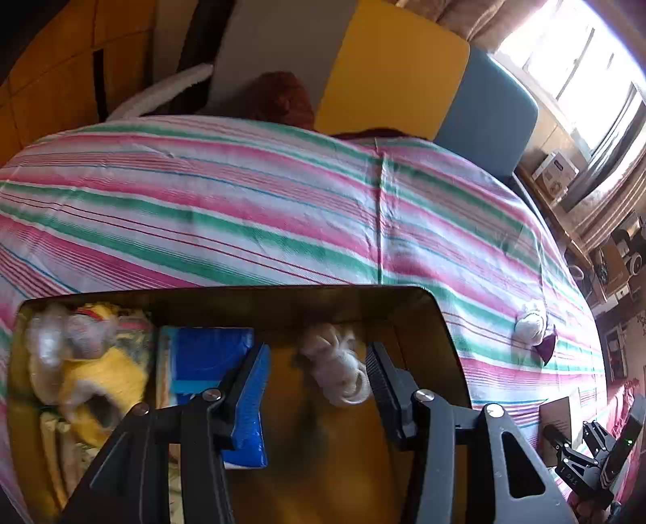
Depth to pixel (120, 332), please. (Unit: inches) Approximately 3.4 inches.
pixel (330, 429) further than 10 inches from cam No.
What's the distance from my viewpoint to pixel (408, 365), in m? Approximately 0.155 metres.
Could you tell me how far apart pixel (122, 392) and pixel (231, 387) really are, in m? Approximately 0.054 metres.
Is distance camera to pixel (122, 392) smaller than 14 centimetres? Yes.
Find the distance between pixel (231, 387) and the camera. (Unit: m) Approximately 0.078 metres.
